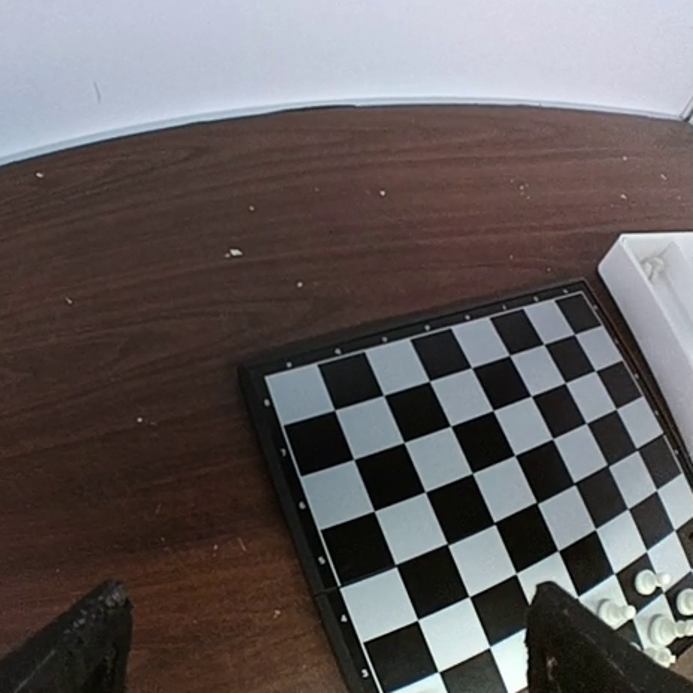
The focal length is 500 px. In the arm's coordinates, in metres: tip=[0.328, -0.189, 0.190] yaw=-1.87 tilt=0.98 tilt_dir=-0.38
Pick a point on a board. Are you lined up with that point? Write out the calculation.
Board: pixel (477, 453)
Where the gripper would land if lowered straight down: (293, 623)
Gap right in the picture ≈ 0.105 m
Gap up in the picture ≈ 0.095 m
Picture right, in the arm's axes = (cos(yaw), sin(yaw)) = (cos(-1.87), sin(-1.87)) = (-0.295, -0.956)
Picture up, in the arm's axes = (-sin(yaw), cos(yaw)) = (0.956, -0.295)
Move = gap right × picture right + gap up × picture up = 0.105 × (-0.295, -0.956) + 0.095 × (0.956, -0.295) = (0.060, -0.128) m
Target = tip + move = (0.328, -0.189) + (0.060, -0.128) = (0.388, -0.317) m
Length of the move = √(0.060² + (-0.128)²) = 0.141 m
Lined up (within 0.02 m)? 0.141 ≥ 0.02, so no
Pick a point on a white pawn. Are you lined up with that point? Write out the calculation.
White pawn: pixel (648, 583)
Where the gripper would land if lowered straight down: (293, 623)
Gap right in the picture ≈ 0.220 m
Gap up in the picture ≈ 0.004 m
Picture right, in the arm's axes = (cos(yaw), sin(yaw)) = (cos(-1.87), sin(-1.87)) = (-0.295, -0.956)
Picture up, in the arm's axes = (-sin(yaw), cos(yaw)) = (0.956, -0.295)
Move = gap right × picture right + gap up × picture up = 0.220 × (-0.295, -0.956) + 0.004 × (0.956, -0.295) = (-0.061, -0.211) m
Target = tip + move = (0.328, -0.189) + (-0.061, -0.211) = (0.267, -0.400) m
Length of the move = √((-0.061)² + (-0.211)²) = 0.220 m
Lined up (within 0.02 m)? 0.220 ≥ 0.02, so no
